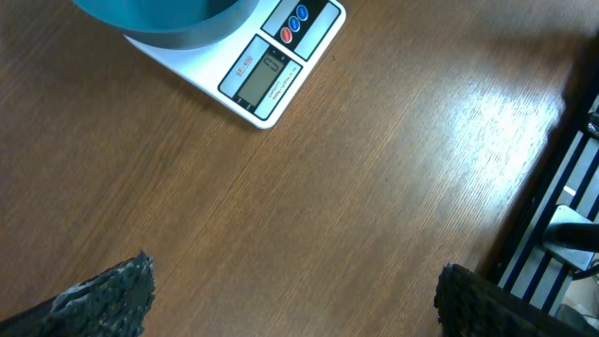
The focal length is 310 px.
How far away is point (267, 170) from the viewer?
30.5 centimetres

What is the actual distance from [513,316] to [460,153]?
0.28m

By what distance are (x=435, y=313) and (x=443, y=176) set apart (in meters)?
0.14

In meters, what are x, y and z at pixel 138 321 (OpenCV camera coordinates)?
(-0.046, 0.044, 0.088)

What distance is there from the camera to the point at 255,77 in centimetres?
29.6

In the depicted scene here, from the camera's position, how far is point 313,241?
299 millimetres

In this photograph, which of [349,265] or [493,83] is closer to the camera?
[349,265]

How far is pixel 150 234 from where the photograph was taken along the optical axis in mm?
291

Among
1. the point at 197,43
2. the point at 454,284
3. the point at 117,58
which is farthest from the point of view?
the point at 117,58

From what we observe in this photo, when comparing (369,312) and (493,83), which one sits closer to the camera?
(369,312)

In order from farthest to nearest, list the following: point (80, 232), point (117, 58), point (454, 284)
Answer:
point (117, 58)
point (80, 232)
point (454, 284)

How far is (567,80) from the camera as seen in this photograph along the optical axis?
1.101 ft

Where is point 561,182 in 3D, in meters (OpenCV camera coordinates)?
(0.263, 0.014, 0.304)

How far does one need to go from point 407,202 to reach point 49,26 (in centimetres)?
40.3

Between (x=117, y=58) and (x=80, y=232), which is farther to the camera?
(x=117, y=58)

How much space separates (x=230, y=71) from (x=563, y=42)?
369 millimetres

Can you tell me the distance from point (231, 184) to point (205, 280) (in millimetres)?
94

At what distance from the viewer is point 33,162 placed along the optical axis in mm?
293

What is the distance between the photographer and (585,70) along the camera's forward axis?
33.8 centimetres

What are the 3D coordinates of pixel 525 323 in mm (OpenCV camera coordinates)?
(47, 32, 63)

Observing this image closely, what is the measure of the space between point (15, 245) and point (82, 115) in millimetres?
134

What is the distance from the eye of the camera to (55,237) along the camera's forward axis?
0.939ft

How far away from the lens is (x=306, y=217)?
0.990ft
